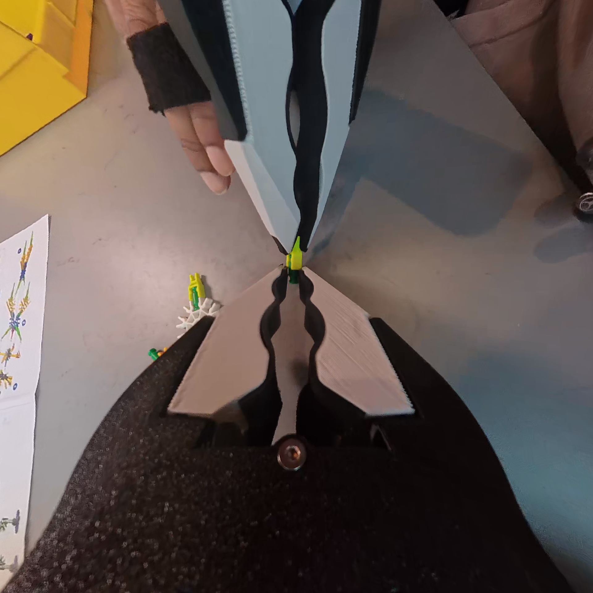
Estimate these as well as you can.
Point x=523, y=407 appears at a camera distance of 10.7 centimeters.
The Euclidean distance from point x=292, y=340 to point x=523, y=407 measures 11.1 centimeters.
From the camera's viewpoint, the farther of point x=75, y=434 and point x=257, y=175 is point x=75, y=434.
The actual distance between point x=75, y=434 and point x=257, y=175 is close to 24.6 centimeters.
